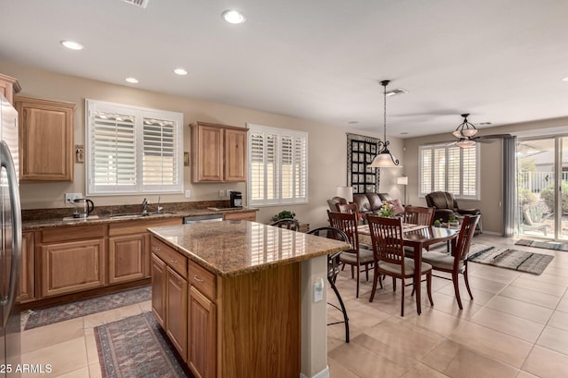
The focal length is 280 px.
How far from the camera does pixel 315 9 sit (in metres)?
2.26

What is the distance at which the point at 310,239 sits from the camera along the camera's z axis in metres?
2.19

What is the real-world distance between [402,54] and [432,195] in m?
5.34

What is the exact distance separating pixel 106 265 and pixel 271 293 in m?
2.67

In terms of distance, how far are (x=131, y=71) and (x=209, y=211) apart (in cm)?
215

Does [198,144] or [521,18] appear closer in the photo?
[521,18]

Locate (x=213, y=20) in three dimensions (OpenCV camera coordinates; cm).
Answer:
(-60, -144, 242)

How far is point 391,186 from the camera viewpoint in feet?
28.6

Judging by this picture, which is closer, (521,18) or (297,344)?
(297,344)

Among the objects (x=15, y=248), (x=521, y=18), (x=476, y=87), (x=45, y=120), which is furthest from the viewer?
(x=476, y=87)

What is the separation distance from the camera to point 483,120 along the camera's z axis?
6.36 meters

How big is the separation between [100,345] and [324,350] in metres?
1.95

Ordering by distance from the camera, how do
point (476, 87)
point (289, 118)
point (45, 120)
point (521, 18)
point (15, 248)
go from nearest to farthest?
point (15, 248)
point (521, 18)
point (45, 120)
point (476, 87)
point (289, 118)

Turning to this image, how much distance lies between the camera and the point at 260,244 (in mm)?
2050

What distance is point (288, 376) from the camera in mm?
1873

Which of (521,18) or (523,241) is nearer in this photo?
(521,18)

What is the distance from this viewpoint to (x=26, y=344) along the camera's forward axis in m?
2.46

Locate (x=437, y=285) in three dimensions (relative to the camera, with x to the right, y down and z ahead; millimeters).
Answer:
(2077, 1305, 3867)

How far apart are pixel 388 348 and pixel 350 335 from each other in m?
0.34

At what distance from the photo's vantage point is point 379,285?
3825 mm

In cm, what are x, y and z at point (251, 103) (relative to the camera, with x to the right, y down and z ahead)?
(-57, -150, 497)

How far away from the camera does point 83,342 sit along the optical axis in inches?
98.4

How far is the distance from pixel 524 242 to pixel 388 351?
589 centimetres
